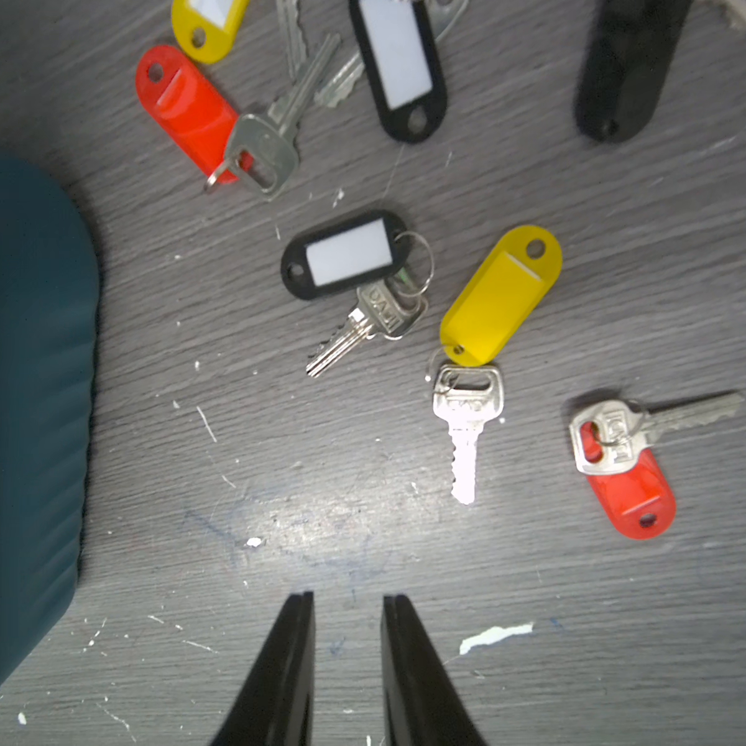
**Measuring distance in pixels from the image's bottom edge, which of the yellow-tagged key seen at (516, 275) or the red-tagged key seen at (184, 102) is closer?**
the yellow-tagged key

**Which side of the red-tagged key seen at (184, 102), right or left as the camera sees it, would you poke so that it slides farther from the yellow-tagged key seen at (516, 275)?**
right

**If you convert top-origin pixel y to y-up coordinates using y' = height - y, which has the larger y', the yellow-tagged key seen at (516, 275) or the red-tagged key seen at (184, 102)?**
the red-tagged key

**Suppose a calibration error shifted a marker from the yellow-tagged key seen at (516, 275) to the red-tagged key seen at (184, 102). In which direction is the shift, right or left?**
left

